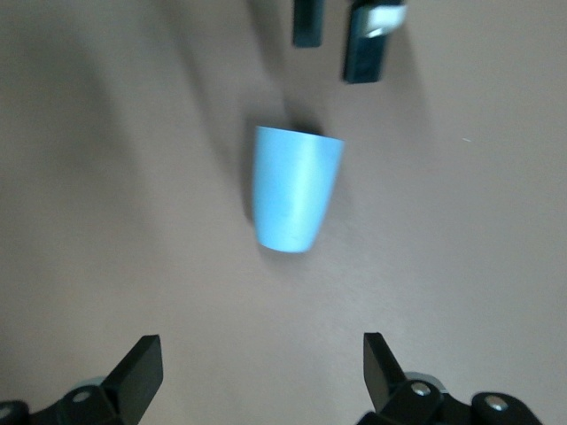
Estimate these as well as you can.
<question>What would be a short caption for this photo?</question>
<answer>Blue cup on a plain pale surface</answer>
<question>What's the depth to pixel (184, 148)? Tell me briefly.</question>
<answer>The camera is separated from pixel (184, 148) by 33.4 centimetres.</answer>
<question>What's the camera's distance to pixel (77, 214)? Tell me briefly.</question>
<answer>Measured from the camera, pixel (77, 214) is 33.7 centimetres away.</answer>
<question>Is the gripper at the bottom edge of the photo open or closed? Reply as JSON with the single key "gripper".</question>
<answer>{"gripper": "open"}</answer>
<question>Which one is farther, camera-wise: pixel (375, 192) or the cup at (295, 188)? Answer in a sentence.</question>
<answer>Out of pixel (375, 192) and the cup at (295, 188), the one further from the camera is pixel (375, 192).</answer>
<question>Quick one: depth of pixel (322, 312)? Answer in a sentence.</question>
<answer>Seen from the camera, pixel (322, 312) lies at a depth of 37.3 centimetres.</answer>
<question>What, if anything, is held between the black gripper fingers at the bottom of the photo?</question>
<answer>Nothing</answer>
